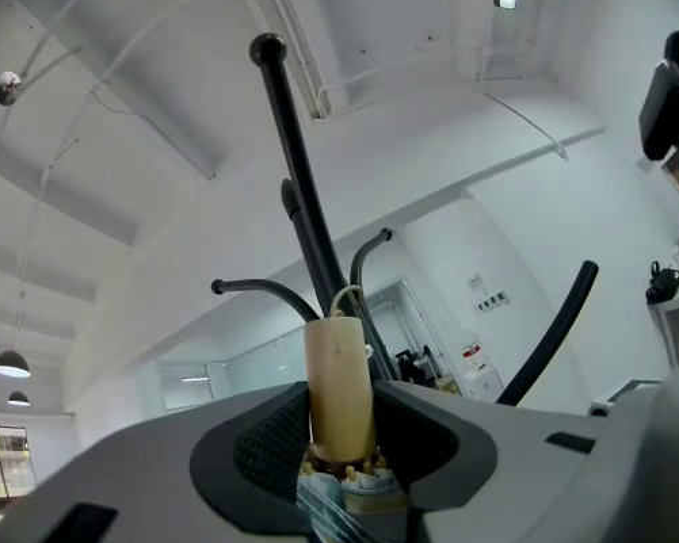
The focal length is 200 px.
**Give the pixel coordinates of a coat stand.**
(302, 186)

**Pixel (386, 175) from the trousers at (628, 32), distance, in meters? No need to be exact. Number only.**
can't see any trousers

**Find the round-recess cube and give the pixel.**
not found

